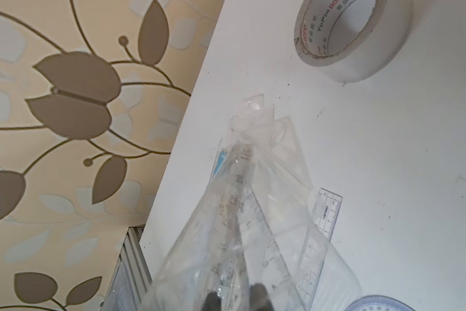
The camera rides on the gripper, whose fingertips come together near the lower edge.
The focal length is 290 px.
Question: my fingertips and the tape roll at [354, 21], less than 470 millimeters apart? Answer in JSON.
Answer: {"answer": true}

